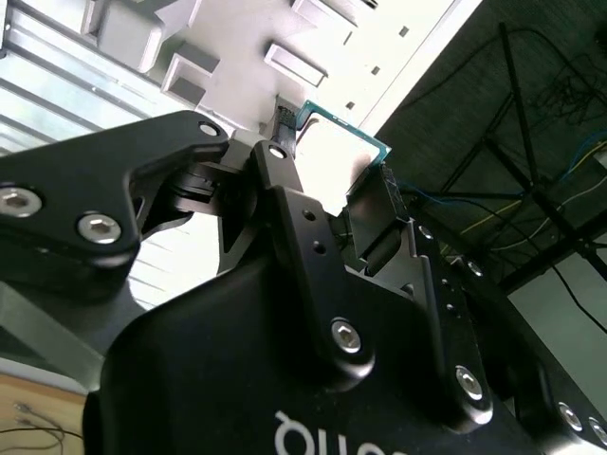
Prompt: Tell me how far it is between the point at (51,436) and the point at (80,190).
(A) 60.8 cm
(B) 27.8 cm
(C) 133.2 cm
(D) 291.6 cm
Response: C

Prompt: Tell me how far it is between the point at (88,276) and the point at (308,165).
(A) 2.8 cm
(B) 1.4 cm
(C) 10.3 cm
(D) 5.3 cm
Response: C

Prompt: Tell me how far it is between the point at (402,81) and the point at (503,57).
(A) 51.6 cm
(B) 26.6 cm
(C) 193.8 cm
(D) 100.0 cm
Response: D

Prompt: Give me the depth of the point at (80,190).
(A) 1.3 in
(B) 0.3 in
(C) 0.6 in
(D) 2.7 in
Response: D

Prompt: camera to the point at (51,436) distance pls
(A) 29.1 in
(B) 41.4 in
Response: B

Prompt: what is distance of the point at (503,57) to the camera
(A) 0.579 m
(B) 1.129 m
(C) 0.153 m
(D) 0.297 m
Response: B

